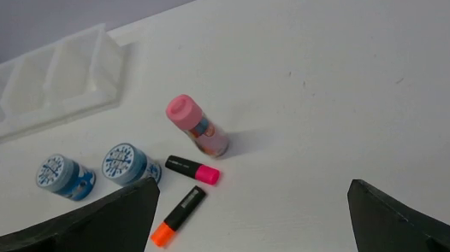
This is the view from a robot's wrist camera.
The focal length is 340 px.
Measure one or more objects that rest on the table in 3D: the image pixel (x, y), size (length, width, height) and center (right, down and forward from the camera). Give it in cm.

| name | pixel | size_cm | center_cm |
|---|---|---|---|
| pink bottle | [182, 111] | [4.0, 3.3, 12.8] | [-3.2, 1.0, 50.4] |
| pink and black highlighter | [207, 174] | [10.4, 2.6, 1.6] | [-5.2, 7.1, 55.0] |

